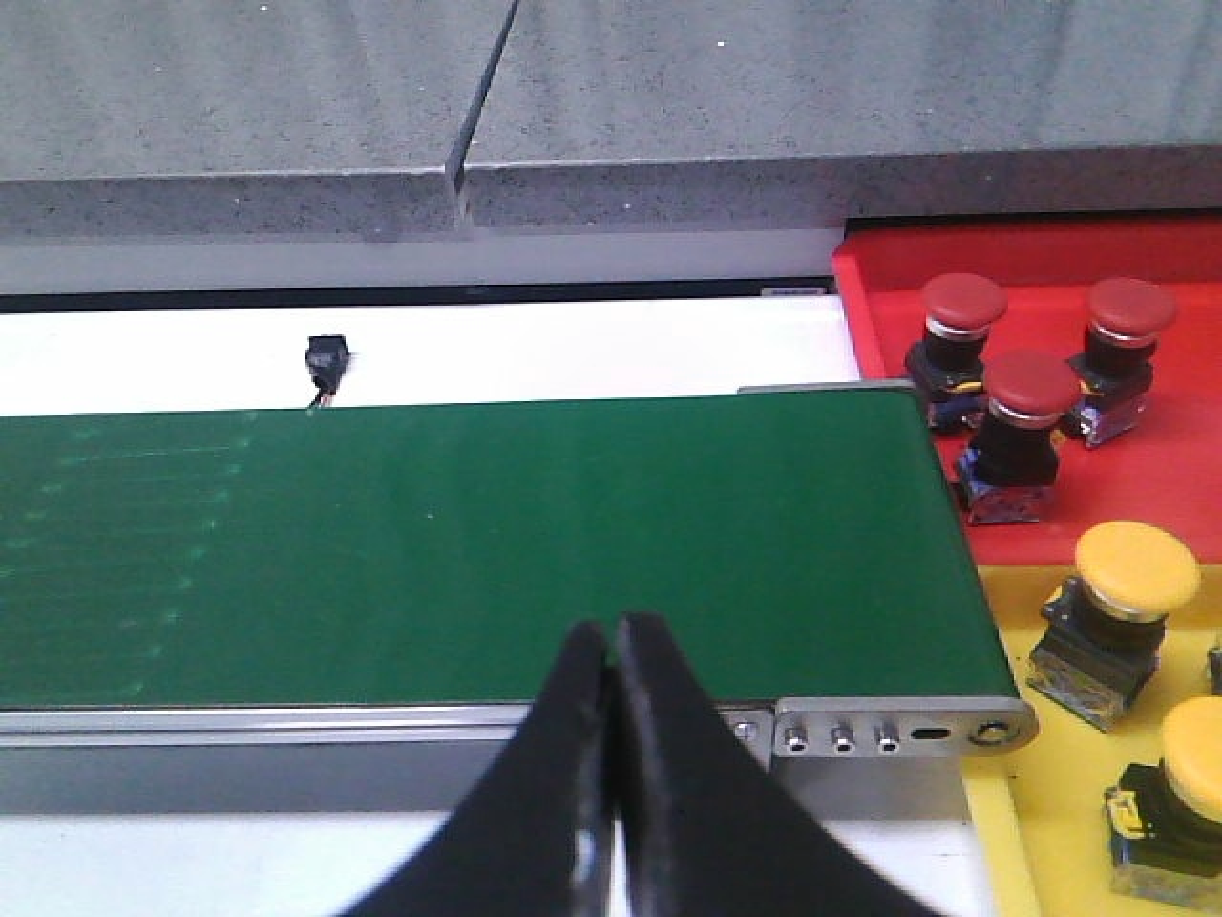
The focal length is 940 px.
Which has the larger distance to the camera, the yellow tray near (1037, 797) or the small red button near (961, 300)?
small red button
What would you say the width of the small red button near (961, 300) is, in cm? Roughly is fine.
3
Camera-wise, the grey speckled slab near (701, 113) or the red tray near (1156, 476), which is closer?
red tray
